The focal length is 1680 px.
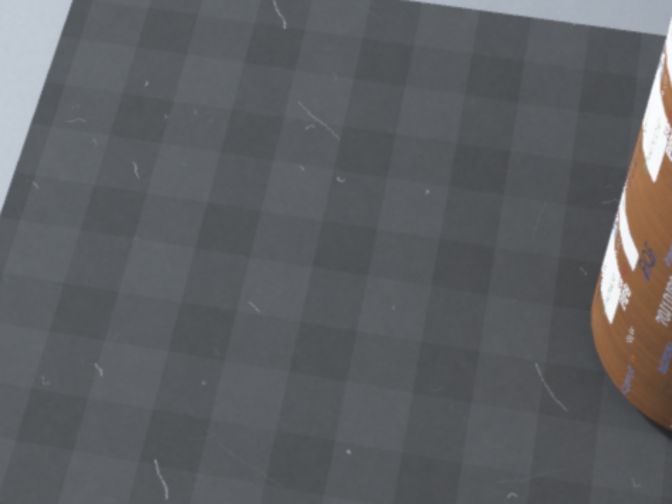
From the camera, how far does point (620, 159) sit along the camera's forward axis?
49.7cm

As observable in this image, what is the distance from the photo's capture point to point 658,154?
37.6 cm

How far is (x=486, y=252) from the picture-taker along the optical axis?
0.480m

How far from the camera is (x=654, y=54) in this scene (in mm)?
517

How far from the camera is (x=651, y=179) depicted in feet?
1.261

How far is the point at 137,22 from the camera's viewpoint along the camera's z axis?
0.523 meters

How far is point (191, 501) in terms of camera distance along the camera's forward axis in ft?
1.438
